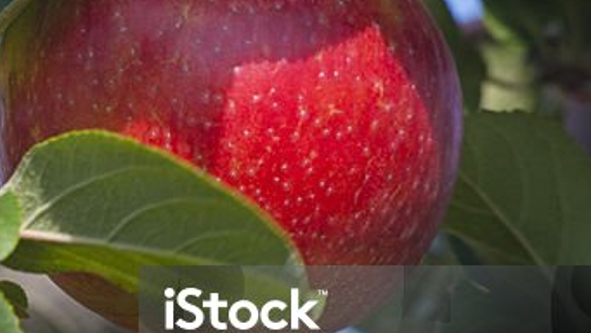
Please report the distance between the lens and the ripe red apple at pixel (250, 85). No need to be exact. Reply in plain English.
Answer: The ripe red apple at pixel (250, 85) sits about 504 mm away.
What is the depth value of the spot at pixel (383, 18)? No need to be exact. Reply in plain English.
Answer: I'd estimate 519 mm.
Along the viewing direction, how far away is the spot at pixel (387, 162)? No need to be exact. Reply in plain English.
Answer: Depth: 516 mm.
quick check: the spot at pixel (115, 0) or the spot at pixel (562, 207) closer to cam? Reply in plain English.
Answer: The spot at pixel (115, 0), I think.
